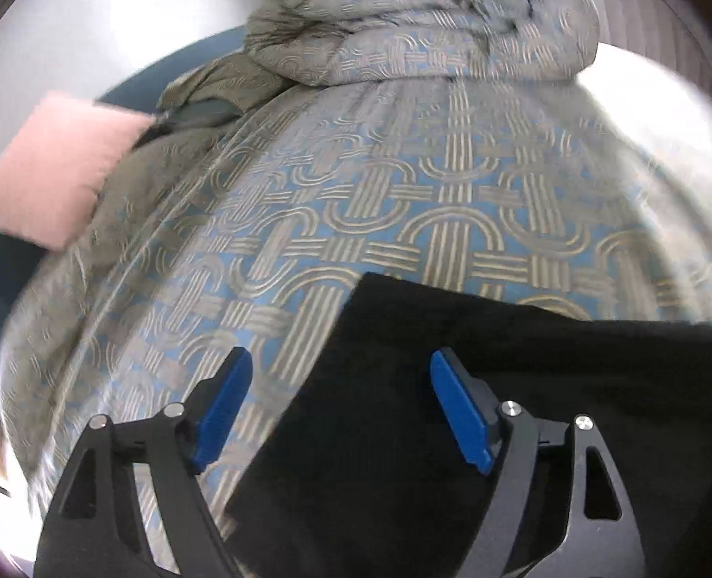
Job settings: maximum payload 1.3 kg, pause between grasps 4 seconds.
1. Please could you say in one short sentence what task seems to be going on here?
The gripper seems to be handling a piece of black fabric on a bed, perhaps to fold or move it.
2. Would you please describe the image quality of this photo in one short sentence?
The photo is somewhat soft and blurry, with a bright, washed-out area at the upper right.
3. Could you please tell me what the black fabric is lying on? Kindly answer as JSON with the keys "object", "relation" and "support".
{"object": "black fabric", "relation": "on", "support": "patterned bedspread"}
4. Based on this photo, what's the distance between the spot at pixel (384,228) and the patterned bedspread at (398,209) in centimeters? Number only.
2.0
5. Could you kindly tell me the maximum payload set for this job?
1.3 kg
